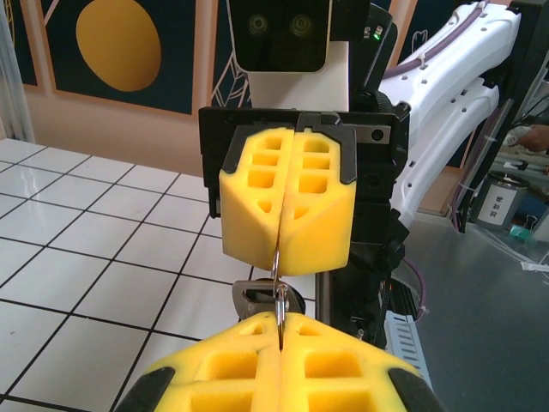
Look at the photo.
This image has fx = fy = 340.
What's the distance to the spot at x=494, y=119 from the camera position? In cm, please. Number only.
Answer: 63.6
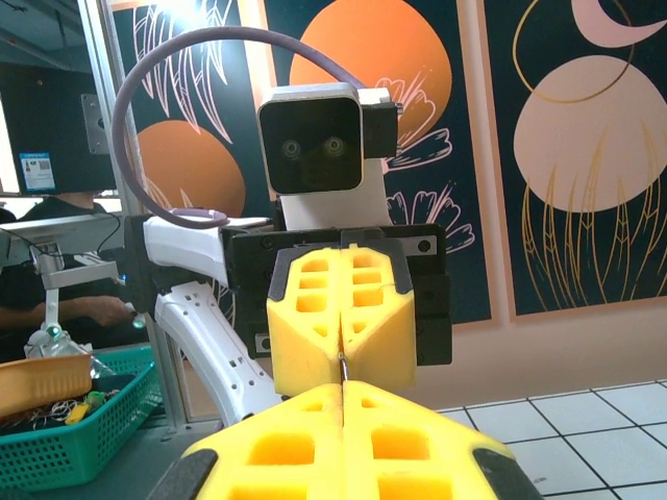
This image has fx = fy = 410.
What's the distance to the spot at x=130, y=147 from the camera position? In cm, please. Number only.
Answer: 69.1
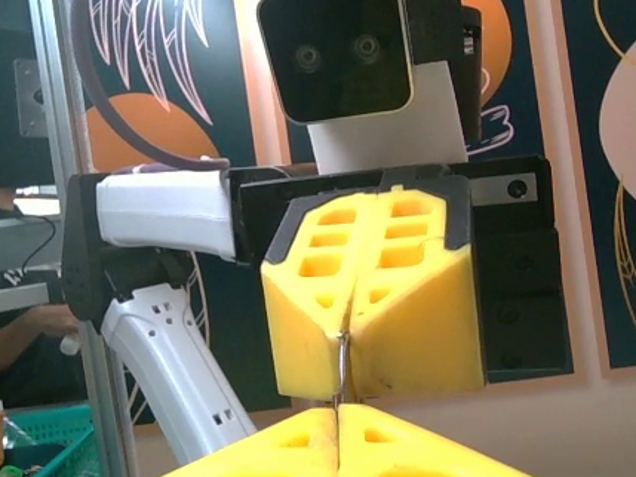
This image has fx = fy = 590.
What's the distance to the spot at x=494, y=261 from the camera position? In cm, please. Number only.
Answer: 18.7
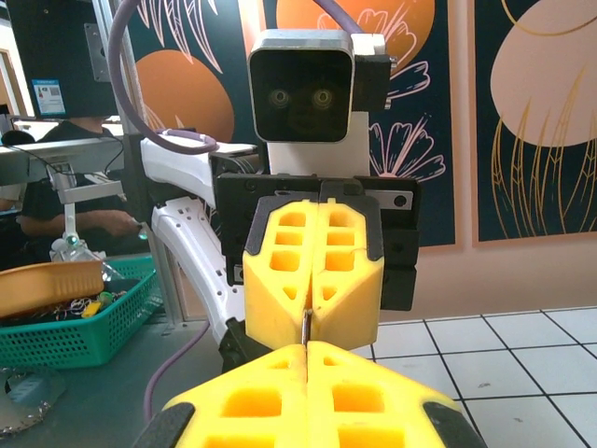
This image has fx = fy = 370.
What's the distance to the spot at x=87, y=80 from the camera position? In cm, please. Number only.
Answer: 78.0
